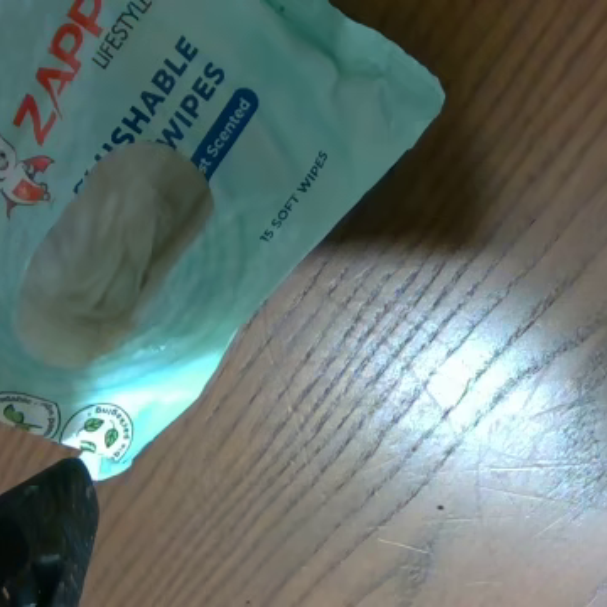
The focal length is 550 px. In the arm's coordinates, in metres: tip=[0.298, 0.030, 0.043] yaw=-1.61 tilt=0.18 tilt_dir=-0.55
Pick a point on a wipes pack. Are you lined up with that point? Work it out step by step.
Wipes pack: at (167, 134)
Going straight down, the gripper lands at: (344, 374)
Gap right in the image ≈ -0.032 m
Gap up in the image ≈ 0.061 m
Image right, in the arm's axes = (cos(yaw), sin(yaw)) = (cos(-1.61), sin(-1.61)) = (-0.039, -0.999)
Image up, in the arm's axes = (-sin(yaw), cos(yaw)) = (0.999, -0.039)
Move = gap right × image right + gap up × image up = -0.032 × (-0.039, -0.999) + 0.061 × (0.999, -0.039) = (0.062, 0.030) m
Goal = tip + move = (0.298, 0.030) + (0.062, 0.030) = (0.360, 0.060) m
Length of the move = √(0.062² + 0.030²) = 0.069 m
Lined up (within 0.02 m)? 0.069 ≥ 0.02, so no
